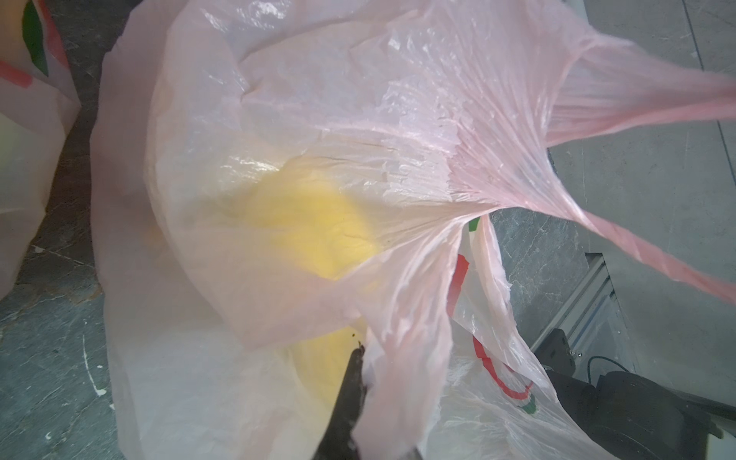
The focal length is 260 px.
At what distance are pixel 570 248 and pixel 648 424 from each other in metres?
0.277

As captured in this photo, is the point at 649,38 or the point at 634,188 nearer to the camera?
the point at 649,38

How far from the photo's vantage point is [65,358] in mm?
163

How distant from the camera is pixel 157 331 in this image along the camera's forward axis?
7.24 inches

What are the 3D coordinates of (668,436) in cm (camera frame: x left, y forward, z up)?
(-28.2, 24.1, -19.1)

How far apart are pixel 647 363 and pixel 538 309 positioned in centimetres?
36.4

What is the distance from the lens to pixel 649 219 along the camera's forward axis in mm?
446

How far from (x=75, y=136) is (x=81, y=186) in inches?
1.27

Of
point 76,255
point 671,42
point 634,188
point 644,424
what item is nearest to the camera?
point 76,255

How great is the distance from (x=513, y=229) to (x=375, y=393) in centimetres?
39.6

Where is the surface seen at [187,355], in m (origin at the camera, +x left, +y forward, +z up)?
(0.132, 0.188, -0.093)

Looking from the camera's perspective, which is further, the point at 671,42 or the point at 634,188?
the point at 634,188

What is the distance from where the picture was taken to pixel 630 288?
1.658ft

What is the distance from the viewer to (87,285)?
0.171 m

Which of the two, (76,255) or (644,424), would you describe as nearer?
(76,255)

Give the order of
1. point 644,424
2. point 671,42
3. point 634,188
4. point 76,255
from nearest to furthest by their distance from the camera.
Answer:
point 76,255 → point 644,424 → point 671,42 → point 634,188

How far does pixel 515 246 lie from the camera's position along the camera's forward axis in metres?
0.395

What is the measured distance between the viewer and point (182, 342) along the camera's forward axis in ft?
0.617

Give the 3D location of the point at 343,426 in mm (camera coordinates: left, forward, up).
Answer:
(6, 61, -46)

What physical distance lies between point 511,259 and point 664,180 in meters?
0.291

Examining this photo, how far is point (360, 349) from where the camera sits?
0.087 m

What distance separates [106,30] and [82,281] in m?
0.171

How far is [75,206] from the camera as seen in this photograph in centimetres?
17.2
